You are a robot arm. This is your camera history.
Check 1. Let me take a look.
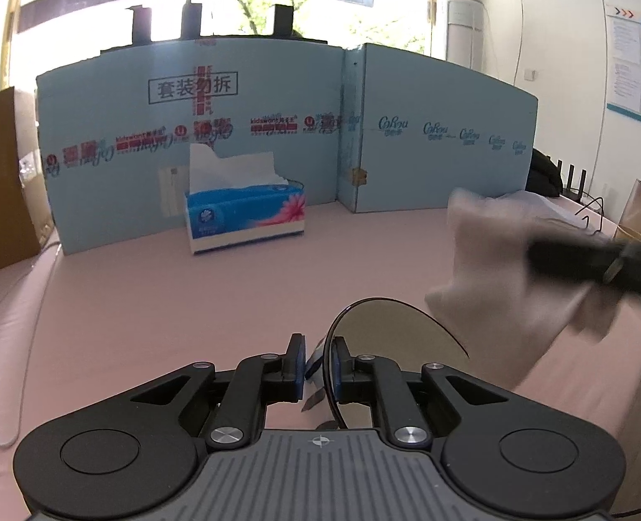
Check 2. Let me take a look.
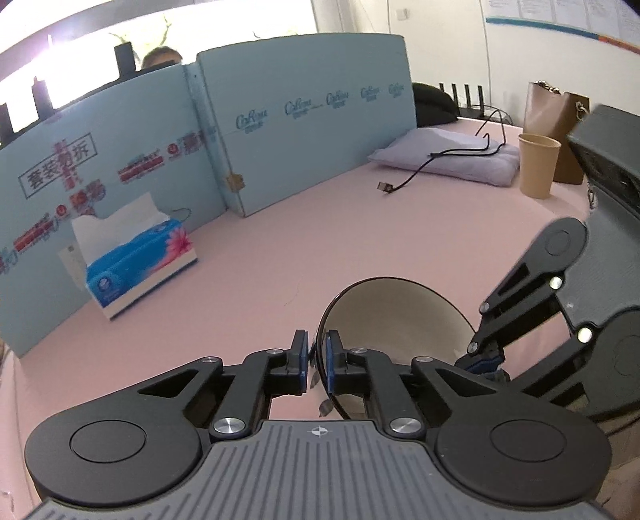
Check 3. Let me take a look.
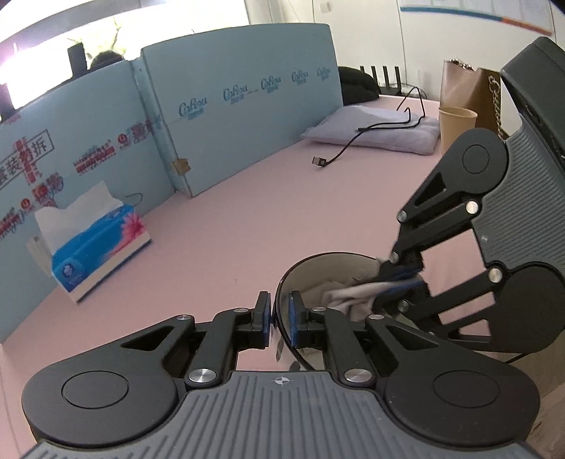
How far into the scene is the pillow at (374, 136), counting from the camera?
About 18.4 inches.
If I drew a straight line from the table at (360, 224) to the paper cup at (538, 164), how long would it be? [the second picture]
About 12.0 inches.
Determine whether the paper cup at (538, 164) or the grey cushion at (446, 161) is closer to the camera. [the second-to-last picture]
The paper cup.
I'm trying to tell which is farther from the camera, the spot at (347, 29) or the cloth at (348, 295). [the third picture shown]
The spot at (347, 29).
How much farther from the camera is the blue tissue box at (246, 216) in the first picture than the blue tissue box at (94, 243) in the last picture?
3.6 inches.
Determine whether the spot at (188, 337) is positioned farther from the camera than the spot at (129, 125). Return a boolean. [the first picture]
False
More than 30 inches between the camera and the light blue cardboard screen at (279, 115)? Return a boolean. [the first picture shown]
False
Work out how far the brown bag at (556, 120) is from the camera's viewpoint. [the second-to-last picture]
About 14.4 inches.
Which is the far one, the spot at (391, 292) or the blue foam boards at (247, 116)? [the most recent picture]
The blue foam boards at (247, 116).
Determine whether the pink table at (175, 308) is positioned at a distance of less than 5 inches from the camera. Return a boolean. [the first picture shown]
False
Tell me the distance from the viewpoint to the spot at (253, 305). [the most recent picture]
About 9.6 inches.
